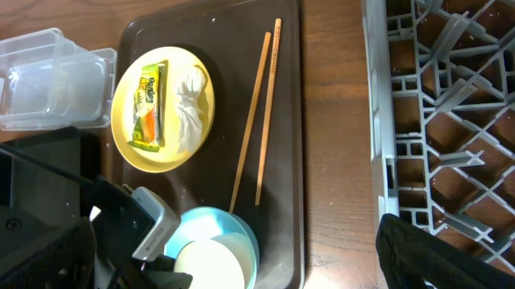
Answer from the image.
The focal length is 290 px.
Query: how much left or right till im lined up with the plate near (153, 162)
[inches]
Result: I'd say 4.5 in to the left.
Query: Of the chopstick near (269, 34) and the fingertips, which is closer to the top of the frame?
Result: The chopstick near (269, 34) is nearer the top of the frame than the fingertips.
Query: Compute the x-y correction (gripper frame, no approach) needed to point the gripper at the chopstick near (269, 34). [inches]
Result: The alignment correction needed for the chopstick near (269, 34) in gripper coordinates is 1.9 in to the right and 1.5 in up.
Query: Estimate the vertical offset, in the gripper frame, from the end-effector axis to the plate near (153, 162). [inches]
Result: The gripper's vertical error to the plate near (153, 162), expressed in its own frame, is 5.5 in down.
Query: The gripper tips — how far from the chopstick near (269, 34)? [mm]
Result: Something like 323 mm.
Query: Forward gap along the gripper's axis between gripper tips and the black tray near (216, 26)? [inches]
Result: The black tray near (216, 26): 14.3 in.
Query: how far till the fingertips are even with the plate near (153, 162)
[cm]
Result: 29.6 cm forward.
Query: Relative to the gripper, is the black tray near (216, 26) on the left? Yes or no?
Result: Yes
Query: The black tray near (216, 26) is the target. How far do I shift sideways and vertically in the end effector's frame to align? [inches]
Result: Move the gripper 0.9 in to the left and 1.7 in up.
